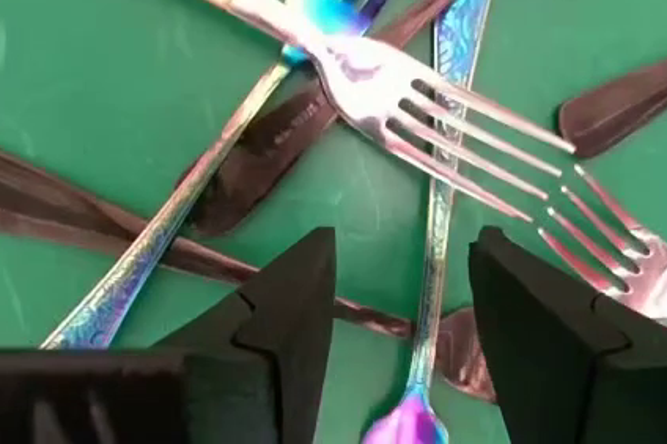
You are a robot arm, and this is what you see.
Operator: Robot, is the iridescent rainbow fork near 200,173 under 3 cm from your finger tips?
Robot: no
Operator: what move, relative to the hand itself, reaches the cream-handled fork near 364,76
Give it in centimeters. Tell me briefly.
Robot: Approximately 0.7 cm left, 2.7 cm up and 4.8 cm forward.
